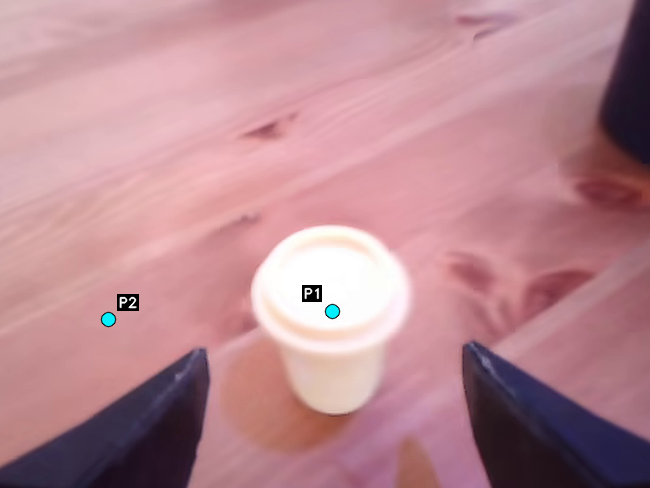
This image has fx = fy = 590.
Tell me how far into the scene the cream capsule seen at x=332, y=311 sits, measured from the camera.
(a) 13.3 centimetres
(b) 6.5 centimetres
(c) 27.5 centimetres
a
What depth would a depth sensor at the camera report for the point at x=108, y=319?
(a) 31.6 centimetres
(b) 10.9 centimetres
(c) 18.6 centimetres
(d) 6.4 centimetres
c
